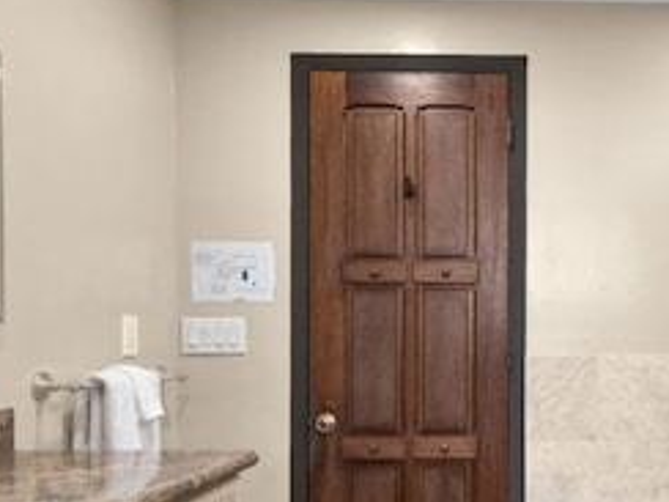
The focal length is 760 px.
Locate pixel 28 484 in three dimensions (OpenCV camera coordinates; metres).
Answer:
(-0.52, 0.43, 1.55)

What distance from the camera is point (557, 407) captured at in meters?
2.59

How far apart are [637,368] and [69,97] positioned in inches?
76.2

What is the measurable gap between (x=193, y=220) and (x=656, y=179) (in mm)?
1673

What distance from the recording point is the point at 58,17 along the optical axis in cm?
229

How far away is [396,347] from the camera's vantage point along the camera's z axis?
2.75m

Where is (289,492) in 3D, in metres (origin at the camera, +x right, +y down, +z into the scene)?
(-0.14, 0.86, 2.79)

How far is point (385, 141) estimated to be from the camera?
281 centimetres

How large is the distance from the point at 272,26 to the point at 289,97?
10.3 inches

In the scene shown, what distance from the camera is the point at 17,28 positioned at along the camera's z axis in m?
2.12

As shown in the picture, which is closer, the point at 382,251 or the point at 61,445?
the point at 61,445

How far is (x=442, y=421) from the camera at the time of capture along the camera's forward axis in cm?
269

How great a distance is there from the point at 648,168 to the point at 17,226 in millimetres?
1938

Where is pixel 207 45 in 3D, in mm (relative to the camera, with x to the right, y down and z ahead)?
(-404, -723, 2989)

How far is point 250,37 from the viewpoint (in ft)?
9.70

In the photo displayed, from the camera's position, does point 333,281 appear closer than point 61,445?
No

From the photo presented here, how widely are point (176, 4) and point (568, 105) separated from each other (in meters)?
1.44

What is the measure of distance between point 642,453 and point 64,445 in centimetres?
179

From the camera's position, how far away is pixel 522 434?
8.61 ft

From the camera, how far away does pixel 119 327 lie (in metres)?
2.55
